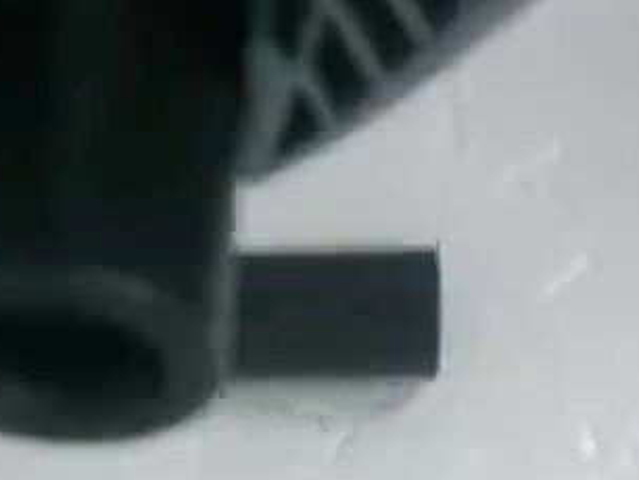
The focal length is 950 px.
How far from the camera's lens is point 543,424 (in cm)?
26.9

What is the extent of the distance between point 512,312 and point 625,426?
0.047 metres

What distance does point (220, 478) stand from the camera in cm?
26.5

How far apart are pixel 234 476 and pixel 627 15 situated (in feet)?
0.540

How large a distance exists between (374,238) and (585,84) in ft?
0.228

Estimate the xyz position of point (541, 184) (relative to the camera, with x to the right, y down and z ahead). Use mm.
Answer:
(61, -15, 263)

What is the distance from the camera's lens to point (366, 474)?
268 mm

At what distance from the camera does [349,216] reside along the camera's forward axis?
259 mm

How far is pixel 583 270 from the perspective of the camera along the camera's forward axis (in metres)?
0.266

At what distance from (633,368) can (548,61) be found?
8.8 cm

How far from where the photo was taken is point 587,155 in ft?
0.863

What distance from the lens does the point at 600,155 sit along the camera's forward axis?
0.263m

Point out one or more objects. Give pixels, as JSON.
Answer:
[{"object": "black sleeve", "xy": [65, 270]}]

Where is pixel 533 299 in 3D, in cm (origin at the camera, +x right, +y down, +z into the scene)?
(6.0, 1.7, 26.6)

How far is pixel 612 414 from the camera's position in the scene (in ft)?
0.883
